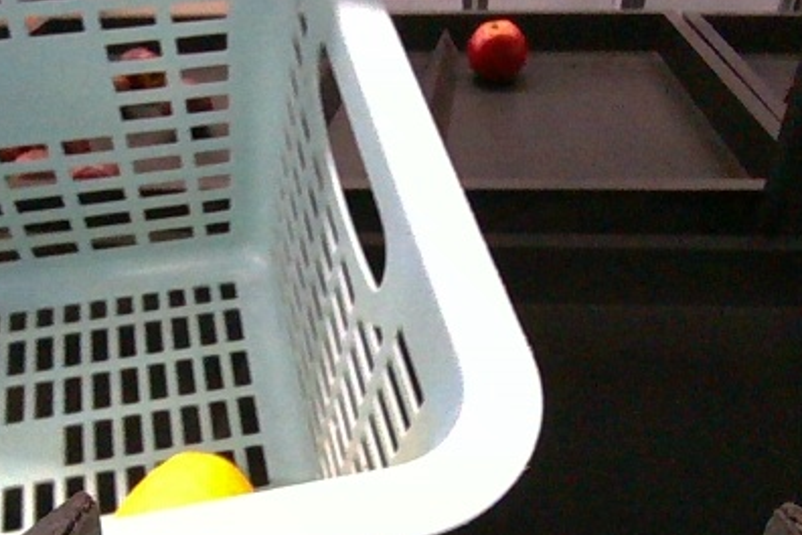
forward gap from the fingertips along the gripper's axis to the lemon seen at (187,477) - 6.9 in
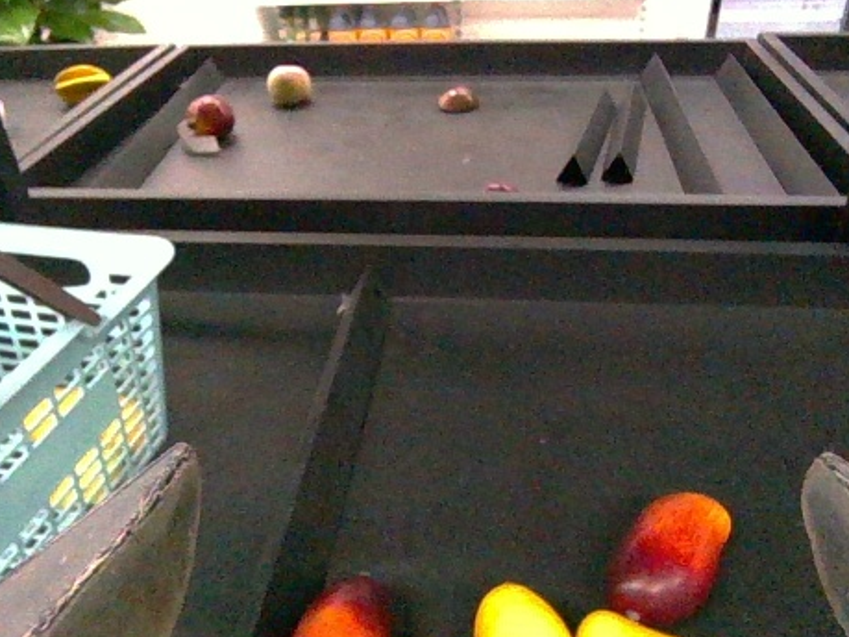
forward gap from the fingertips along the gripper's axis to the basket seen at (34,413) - 11.1 in
